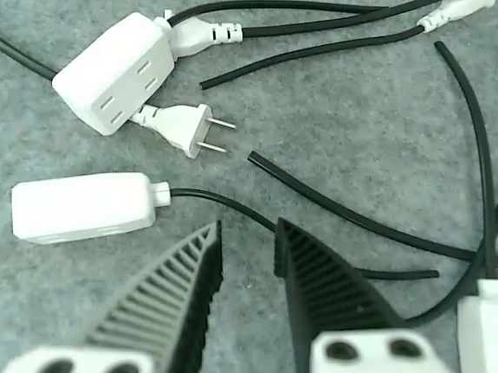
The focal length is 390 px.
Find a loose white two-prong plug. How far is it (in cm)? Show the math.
Position in the image: (182, 126)
Edges: (172, 144), (196, 106)
Size in pixels = √((196 − 172)² + (144 − 106)²) = 45 px
True size ≈ 2.1 cm
Depth = focal length × true size ÷ size in pixels = 390 × 2.1 ÷ 45 = 18.2 cm
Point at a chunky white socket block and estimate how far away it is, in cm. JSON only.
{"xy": [118, 71], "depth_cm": 16.4}
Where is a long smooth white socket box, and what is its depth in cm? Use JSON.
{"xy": [83, 209], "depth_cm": 15.0}
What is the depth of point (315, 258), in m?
0.112
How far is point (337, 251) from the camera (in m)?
0.183
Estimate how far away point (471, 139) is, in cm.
20.9
